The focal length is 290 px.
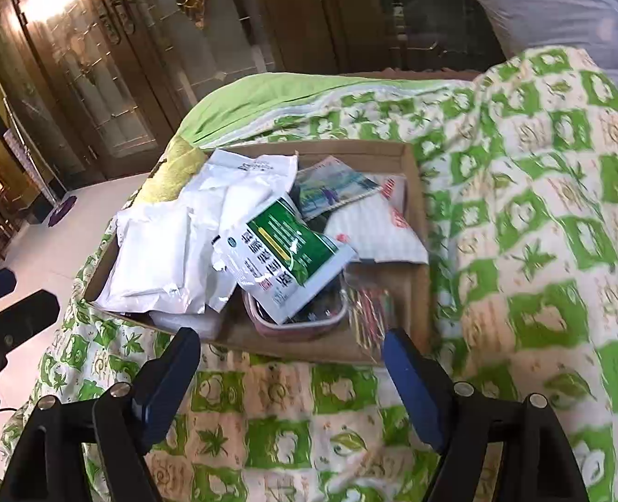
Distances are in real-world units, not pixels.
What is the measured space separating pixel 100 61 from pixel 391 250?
162.2 centimetres

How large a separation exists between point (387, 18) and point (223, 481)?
1.103 m

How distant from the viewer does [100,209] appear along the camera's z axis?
135.5 centimetres

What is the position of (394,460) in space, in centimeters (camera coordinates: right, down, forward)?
(5.4, 12.6, 13.2)

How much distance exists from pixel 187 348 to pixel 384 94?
33.1cm

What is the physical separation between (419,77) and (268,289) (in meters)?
0.521

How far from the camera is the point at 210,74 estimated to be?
979 millimetres

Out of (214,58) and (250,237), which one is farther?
(214,58)

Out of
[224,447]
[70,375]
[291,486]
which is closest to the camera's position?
[291,486]

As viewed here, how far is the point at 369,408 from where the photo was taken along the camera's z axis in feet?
0.526

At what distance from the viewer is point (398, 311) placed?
19.9 centimetres

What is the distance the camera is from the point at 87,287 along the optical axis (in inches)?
8.62

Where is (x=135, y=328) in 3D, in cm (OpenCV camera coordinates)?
(-16.1, 7.3, 22.6)

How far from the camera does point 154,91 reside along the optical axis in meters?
1.051

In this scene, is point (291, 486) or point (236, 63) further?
point (236, 63)

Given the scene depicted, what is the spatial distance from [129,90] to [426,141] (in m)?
1.443

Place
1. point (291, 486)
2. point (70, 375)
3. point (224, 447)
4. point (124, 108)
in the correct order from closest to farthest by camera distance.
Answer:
point (291, 486)
point (224, 447)
point (70, 375)
point (124, 108)

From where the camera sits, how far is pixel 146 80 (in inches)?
39.36

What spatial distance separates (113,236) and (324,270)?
0.232 m

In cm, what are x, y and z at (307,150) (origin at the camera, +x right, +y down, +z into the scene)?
(-0.1, -10.4, 28.3)

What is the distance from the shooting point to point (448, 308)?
7.43 inches

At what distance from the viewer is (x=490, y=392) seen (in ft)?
0.336

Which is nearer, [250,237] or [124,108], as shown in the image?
[250,237]
